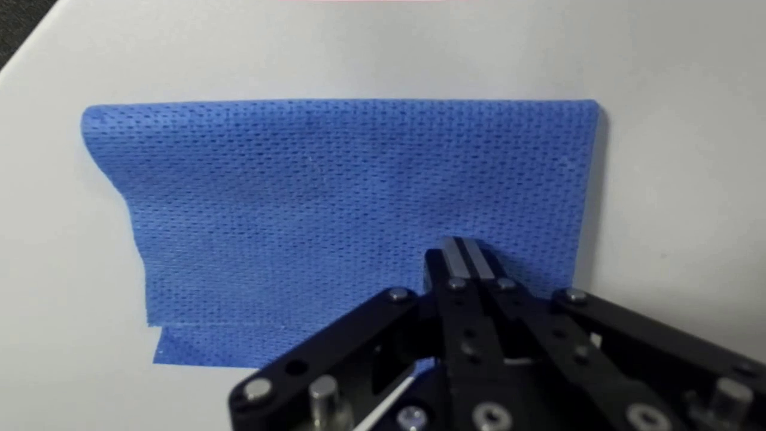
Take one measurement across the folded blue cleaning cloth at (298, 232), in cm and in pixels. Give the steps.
True span ≈ 18.5 cm
Opposite edges: (134, 237), (581, 226)
Span in pixels = sqrt((581 - 134)^2 + (237 - 226)^2) = 447 px
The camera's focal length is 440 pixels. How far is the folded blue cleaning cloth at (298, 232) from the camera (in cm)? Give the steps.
Depth = focal length * true span / span in pixels = 440 * 18.5 / 447 = 18.2 cm
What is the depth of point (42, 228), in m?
0.21
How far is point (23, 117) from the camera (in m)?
0.18
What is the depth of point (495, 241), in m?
0.17
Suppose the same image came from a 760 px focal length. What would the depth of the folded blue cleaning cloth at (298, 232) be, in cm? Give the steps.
Depth = focal length * true span / span in pixels = 760 * 18.5 / 447 = 31.5 cm
